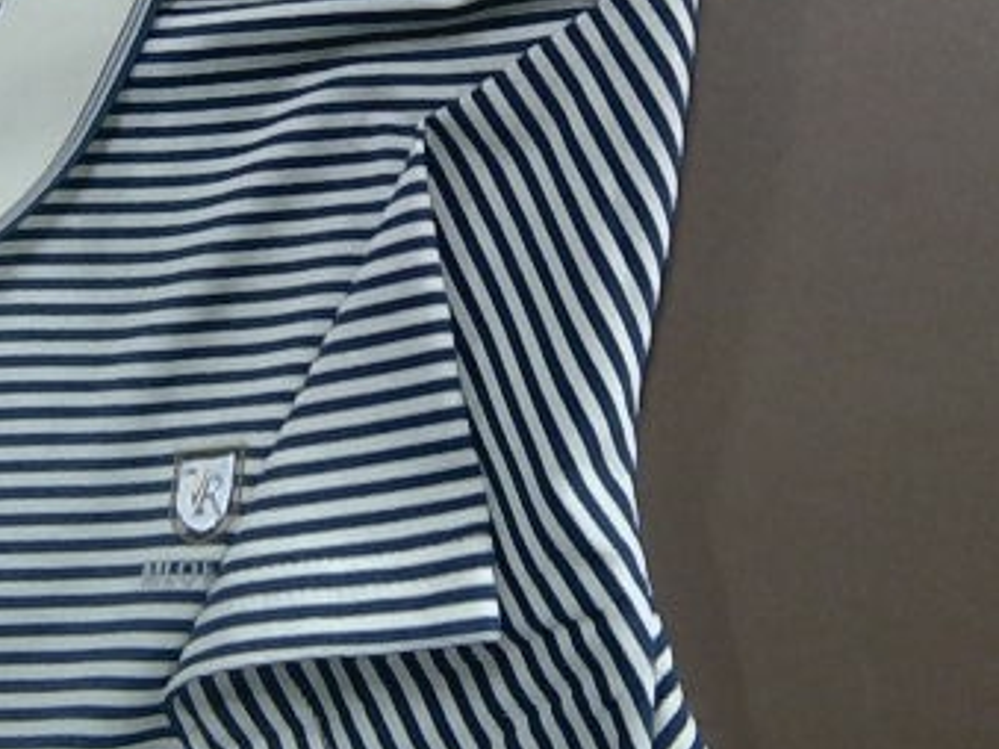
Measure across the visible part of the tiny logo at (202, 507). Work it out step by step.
Physical size ~ 1.9 cm
Edges: (199, 538), (208, 453)
Apparent size = sqrt((208 - 199)**2 + (538 - 453)**2) = 85 px
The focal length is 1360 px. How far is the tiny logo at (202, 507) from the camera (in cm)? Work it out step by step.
Distance from the camera = focal length * physical size / apparent size = 1360 * 1.9 / 85 = 30.4 cm
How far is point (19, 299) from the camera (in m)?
0.33
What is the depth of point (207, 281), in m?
0.32
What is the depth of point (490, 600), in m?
0.27
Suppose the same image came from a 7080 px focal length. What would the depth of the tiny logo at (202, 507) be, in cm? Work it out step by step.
Distance from the camera = focal length * physical size / apparent size = 7080 * 1.9 / 85 = 158.3 cm
